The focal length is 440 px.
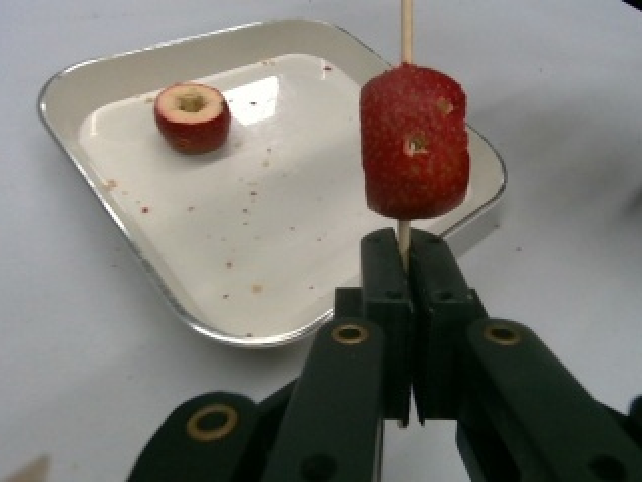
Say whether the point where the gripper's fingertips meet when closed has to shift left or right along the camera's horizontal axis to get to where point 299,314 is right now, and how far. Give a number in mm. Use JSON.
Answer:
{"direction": "left", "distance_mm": 26}

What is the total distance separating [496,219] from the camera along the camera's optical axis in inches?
7.54

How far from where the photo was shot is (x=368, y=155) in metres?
0.086

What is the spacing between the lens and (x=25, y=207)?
164mm

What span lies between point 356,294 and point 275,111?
14.7 centimetres

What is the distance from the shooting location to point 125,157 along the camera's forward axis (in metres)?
0.181

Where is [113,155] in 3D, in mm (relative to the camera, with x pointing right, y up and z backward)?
(-82, 34, -180)

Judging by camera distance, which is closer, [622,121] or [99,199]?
[99,199]

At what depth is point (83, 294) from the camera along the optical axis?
0.146m

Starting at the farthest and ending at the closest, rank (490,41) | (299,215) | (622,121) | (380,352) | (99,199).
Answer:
(490,41)
(622,121)
(299,215)
(99,199)
(380,352)

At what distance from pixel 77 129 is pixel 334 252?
117mm

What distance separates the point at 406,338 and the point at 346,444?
1.22 inches

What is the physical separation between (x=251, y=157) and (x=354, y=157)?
0.046 metres

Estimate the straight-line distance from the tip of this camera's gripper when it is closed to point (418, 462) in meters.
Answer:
0.061

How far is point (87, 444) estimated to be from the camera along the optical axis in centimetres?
12.0

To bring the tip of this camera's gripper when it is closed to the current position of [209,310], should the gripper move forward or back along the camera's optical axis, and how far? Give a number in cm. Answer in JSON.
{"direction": "forward", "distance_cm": 3.3}

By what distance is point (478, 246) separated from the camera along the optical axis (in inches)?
7.09

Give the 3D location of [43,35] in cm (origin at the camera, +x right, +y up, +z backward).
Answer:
(-13.7, 10.2, -22.5)

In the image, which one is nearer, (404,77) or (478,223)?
(404,77)

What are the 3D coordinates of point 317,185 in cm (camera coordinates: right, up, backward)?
(-0.1, 2.3, -18.5)

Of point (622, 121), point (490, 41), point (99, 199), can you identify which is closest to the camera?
point (99, 199)

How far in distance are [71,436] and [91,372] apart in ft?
0.058

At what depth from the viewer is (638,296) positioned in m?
0.175

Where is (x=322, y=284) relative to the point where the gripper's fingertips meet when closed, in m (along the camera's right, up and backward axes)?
(-0.018, -0.008, -0.044)

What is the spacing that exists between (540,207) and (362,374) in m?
0.174

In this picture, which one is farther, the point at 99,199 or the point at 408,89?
the point at 99,199

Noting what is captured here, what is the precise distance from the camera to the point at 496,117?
24.1 centimetres
